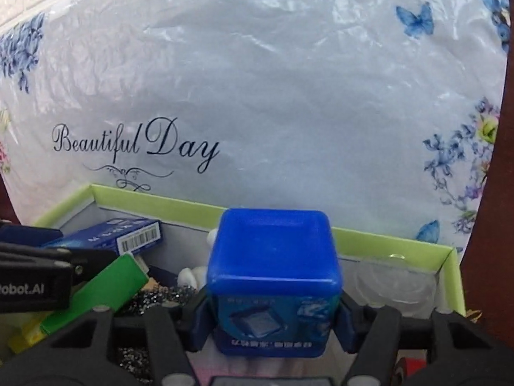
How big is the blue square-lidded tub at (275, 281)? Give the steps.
Actual size ≈ 6.2 cm
Edges: (272, 356), (276, 210)
Size in pixels = √((276 − 272)² + (356 − 210)²) = 146 px
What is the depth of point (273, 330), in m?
0.113
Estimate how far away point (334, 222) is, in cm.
18.2
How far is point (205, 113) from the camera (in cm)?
17.4
